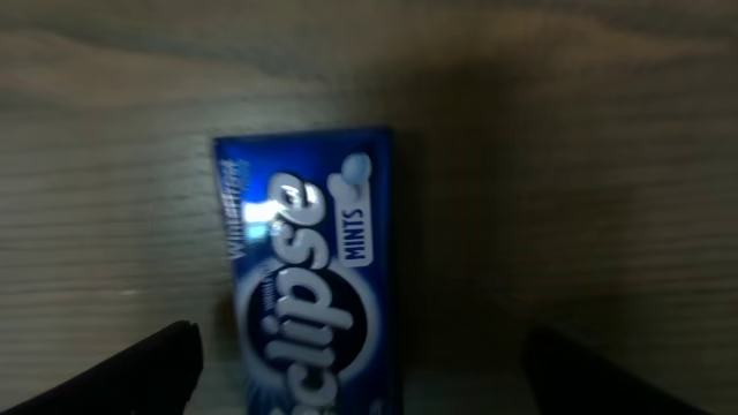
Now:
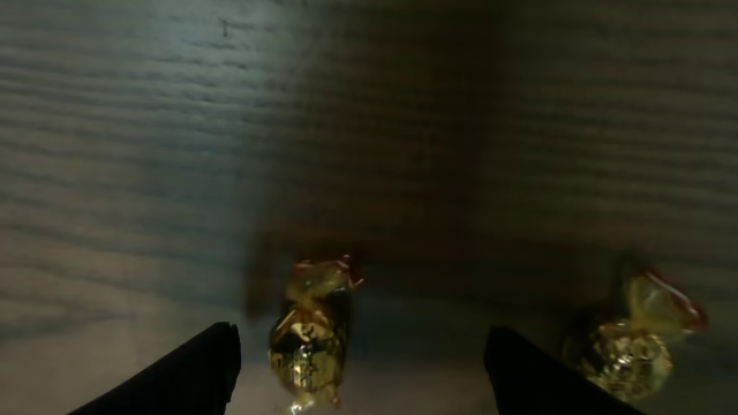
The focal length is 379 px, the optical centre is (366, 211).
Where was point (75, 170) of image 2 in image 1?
out of view
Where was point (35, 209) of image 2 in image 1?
out of view
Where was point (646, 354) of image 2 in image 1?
out of view
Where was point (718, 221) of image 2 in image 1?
out of view
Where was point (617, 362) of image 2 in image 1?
out of view
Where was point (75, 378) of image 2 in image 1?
out of view
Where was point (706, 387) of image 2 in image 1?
out of view
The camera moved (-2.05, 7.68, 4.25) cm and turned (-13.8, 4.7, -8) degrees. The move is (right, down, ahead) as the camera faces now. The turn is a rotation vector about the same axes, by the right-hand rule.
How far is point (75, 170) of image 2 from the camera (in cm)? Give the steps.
In image 1: out of view, so can't triangulate
Depth by eye ≈ 9.0 cm
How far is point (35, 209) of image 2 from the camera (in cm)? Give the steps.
In image 1: out of view, so can't triangulate
Depth by eye ≈ 9.4 cm
